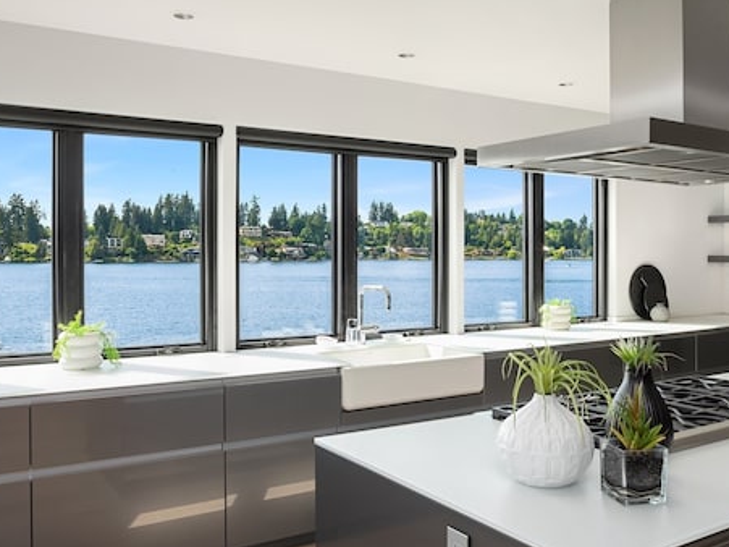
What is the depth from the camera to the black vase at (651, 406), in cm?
205.1
